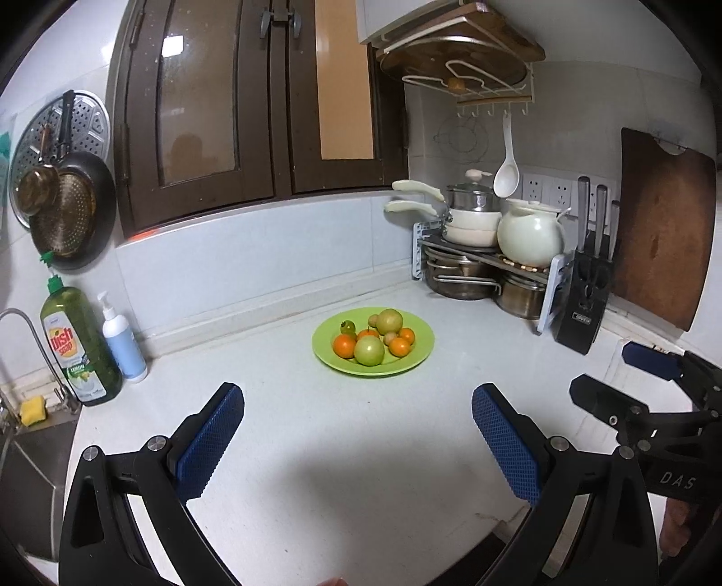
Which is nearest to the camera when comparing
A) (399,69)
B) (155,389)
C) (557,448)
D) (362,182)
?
(557,448)

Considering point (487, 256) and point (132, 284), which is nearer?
point (132, 284)

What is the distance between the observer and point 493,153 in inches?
22.70

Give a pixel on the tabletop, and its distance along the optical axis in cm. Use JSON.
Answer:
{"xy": [316, 451], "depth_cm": 30.3}

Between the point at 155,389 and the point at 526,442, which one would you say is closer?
the point at 526,442

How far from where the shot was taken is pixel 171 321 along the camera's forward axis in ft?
1.598

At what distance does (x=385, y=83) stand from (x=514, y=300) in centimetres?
67.3

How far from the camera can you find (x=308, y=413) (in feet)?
1.188

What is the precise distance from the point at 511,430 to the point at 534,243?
499mm

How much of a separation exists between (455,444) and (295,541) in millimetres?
219

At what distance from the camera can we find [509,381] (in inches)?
15.24

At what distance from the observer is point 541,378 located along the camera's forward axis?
0.381 metres

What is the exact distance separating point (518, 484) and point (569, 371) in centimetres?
45.9

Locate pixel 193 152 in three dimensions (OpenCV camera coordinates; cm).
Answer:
(-35.6, -33.2, 45.5)

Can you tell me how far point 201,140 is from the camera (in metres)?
0.453

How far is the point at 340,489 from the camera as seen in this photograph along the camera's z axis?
0.255 meters

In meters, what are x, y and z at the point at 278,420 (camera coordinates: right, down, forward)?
(-0.110, 0.158, 0.348)

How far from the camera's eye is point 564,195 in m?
0.498
